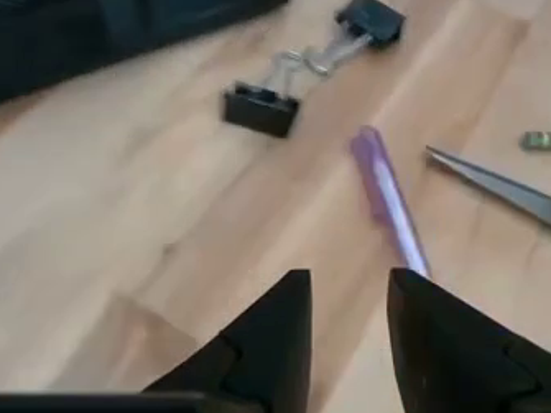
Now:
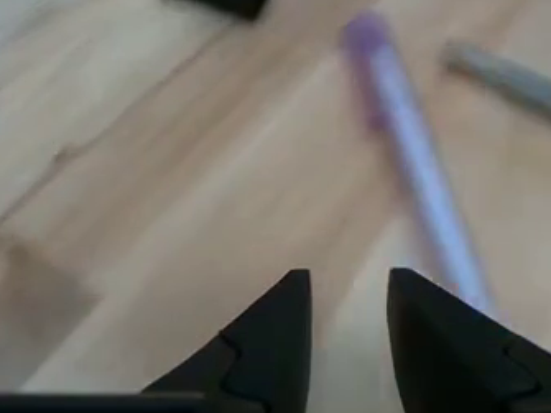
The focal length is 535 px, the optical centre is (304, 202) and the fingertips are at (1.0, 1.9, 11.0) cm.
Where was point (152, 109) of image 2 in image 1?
[223, 210]
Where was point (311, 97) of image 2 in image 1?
[331, 195]
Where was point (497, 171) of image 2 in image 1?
[464, 249]
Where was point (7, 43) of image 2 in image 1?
[119, 164]
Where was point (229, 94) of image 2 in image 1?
[273, 198]
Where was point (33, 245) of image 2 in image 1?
[159, 315]
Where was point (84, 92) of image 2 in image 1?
[176, 200]
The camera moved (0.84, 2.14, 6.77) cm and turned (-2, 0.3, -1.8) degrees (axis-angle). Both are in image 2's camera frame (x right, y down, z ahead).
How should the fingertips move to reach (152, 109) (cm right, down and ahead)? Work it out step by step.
Match in image 1: (223, 210)
Lens distortion: small
Corrected for the turn = (223, 210) rotated by (2, -0.3, 1.8) degrees = (220, 189)
Shift in y = 189 - 109 = 80 px
Pixels from centre = 189 - 202 = -13 px
Depth = (focal length * move down - pixels from centre * move ahead) / shift = (535 * 2.14 - (-13) * 6.77) / 80 = (1144.9 - (-88.01)) / 80 = 1232.91 / 80 = 15.4 cm
Right of the camera = (x - centre x) * depth / focal length = (152 - 304) * 15.4 / 535 = -4.4 cm
Down from the camera = (y - centre y) * depth / focal length = (109 - 202) * 15.4 / 535 = -2.7 cm
Offset = (right, down, depth) - fingertips = (-4.4, -2.7, 15.4) - (1.0, 1.9, 11.0) = (-5.4, -4.6, 4.4) cm
Between the fingers? no
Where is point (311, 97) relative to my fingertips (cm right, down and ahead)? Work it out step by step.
Match in image 1: (331, 195)
Lens distortion: small
Corrected for the turn = (331, 195) rotated by (2, -0.3, 1.8) degrees = (329, 177)
Shift in y = 177 - 97 = 80 px
Pixels from centre = 177 - 202 = -25 px
Depth = (focal length * move down - pixels from centre * move ahead) / shift = (535 * 2.14 - (-25) * 6.77) / 80 = (1144.9 - (-169.25)) / 80 = 1314.15 / 80 = 16.4 cm
Right of the camera = (x - centre x) * depth / focal length = (311 - 304) * 16.4 / 535 = 0.2 cm
Down from the camera = (y - centre y) * depth / focal length = (97 - 202) * 16.4 / 535 = -3.2 cm
Offset = (right, down, depth) - fingertips = (0.2, -3.2, 16.4) - (1.0, 1.9, 11.0) = (-0.8, -5.1, 5.4) cm
Between the fingers? no
